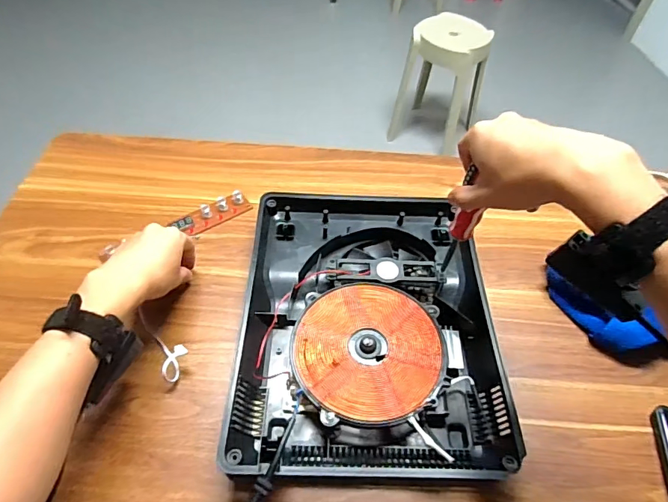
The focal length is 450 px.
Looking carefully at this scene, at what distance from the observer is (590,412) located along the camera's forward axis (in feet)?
1.614

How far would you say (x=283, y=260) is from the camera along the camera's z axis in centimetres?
56.0

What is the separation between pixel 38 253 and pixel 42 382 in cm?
34.2

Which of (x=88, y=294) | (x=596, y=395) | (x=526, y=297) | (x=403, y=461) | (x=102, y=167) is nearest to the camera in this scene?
(x=88, y=294)

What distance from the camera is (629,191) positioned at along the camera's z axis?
0.280 meters

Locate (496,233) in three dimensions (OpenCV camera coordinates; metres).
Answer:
(0.230, -0.025, 0.633)

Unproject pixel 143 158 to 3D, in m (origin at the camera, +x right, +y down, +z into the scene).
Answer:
(-0.310, -0.151, 0.729)

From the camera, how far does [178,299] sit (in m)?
0.557

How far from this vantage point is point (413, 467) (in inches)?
17.17

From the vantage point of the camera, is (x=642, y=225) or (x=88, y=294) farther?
(x=88, y=294)

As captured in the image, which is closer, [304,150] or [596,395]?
[596,395]

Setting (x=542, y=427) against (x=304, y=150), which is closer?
(x=542, y=427)

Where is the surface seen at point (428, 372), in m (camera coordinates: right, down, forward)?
(0.095, 0.122, 0.449)

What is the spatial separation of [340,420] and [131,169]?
52.4 cm

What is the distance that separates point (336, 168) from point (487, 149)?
393mm

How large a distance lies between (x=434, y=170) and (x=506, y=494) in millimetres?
453

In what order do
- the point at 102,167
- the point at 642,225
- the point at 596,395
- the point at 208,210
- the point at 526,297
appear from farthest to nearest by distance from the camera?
the point at 102,167 → the point at 208,210 → the point at 526,297 → the point at 596,395 → the point at 642,225

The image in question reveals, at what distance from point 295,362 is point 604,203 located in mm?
308

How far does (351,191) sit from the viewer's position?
706 mm

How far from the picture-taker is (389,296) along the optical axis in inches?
19.91

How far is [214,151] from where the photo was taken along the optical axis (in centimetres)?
73.0

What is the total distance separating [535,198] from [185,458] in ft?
1.310

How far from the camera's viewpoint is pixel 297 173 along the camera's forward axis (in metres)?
0.713
